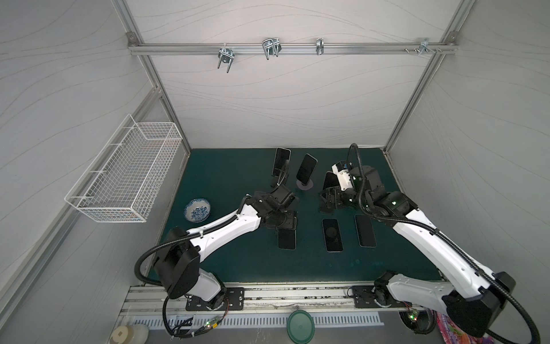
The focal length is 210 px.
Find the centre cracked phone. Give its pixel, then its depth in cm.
(333, 240), 88.6 cm
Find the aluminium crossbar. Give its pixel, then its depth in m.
(411, 48), 0.817 m
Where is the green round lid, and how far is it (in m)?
(300, 324), 0.620 m
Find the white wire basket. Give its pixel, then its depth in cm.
(123, 183), 69.4 cm
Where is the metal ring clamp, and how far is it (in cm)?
(320, 49), 80.0 cm
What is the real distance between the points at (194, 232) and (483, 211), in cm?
89.0
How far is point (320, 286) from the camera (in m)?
0.787
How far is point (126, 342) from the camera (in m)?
0.599
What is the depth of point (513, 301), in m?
0.370
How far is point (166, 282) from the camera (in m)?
0.431
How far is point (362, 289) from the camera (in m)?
0.769
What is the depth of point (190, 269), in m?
0.411
